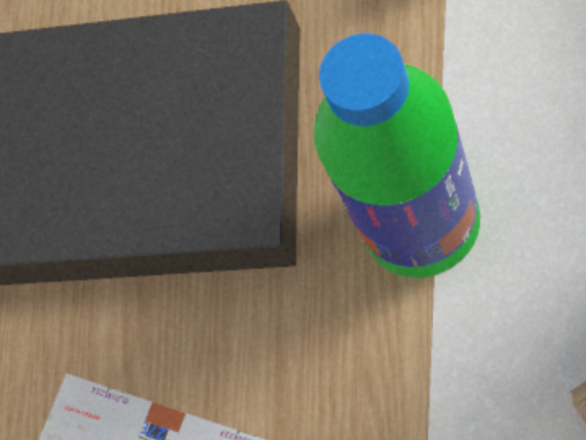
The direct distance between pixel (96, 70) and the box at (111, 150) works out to 44 mm.
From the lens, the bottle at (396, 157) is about 477 mm away.
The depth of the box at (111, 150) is 607 mm.
